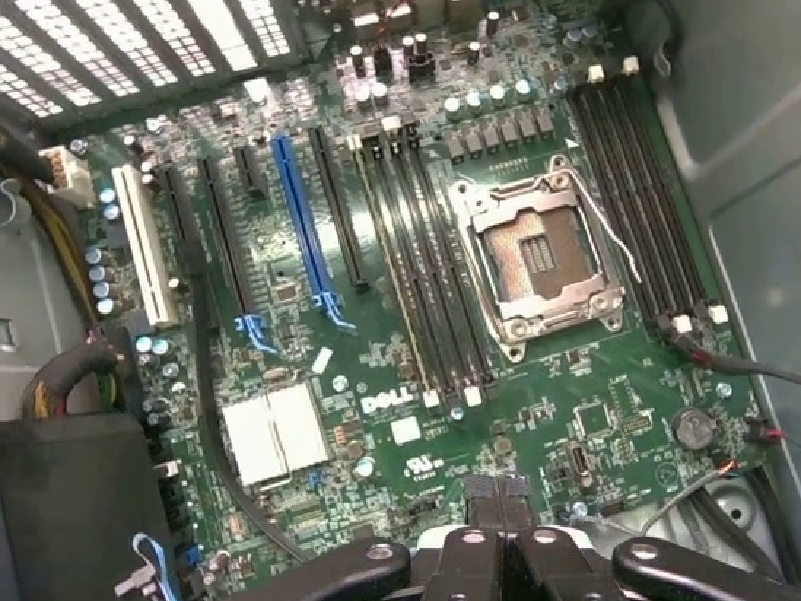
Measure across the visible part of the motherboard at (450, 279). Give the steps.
Physical size ≈ 31.2 cm
Endpoints: (140, 376), (688, 206)
Size in pixels = √((688 - 140)² + (376 - 206)²) = 574 px
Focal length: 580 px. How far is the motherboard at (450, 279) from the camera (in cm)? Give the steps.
Depth = focal length × physical size / size in pixels = 580 × 31.2 / 574 = 31.5 cm
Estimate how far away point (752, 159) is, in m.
0.26
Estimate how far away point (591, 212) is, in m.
0.32
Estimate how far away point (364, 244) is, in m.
0.31
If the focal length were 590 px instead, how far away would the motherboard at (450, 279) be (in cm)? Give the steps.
Depth = focal length × physical size / size in pixels = 590 × 31.2 / 574 = 32.1 cm
